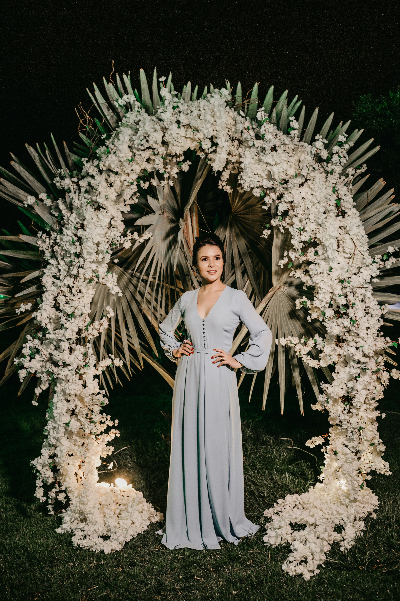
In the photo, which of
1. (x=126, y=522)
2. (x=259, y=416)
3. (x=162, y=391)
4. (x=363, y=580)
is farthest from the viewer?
(x=162, y=391)

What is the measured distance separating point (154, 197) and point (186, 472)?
236 centimetres

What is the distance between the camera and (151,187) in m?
4.17

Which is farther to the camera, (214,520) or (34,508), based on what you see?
(34,508)

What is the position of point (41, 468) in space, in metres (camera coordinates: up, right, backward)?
(-1.22, -1.16, -3.27)

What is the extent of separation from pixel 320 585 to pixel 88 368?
2.09 m

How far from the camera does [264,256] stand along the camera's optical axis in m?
4.06

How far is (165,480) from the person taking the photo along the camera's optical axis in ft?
15.2

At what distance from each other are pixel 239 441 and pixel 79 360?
4.23 feet

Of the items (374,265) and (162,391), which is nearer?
(374,265)

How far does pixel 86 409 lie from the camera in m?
3.28

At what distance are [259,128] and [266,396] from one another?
2.12 metres

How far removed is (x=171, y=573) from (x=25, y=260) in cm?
263

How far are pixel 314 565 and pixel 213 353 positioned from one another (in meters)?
1.54

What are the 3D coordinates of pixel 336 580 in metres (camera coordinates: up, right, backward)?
(-1.80, 0.88, -2.89)

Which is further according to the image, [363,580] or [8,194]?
[8,194]

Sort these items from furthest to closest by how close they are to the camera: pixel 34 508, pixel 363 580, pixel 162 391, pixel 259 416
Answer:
pixel 162 391 > pixel 259 416 > pixel 34 508 > pixel 363 580

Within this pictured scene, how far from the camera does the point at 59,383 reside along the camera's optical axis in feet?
10.6

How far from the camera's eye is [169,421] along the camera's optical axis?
4917mm

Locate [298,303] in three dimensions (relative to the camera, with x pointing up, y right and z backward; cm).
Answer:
(-2, 74, -335)

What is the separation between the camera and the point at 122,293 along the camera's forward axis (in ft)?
12.5

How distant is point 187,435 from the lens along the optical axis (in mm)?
3140

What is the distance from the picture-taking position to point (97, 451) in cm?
339
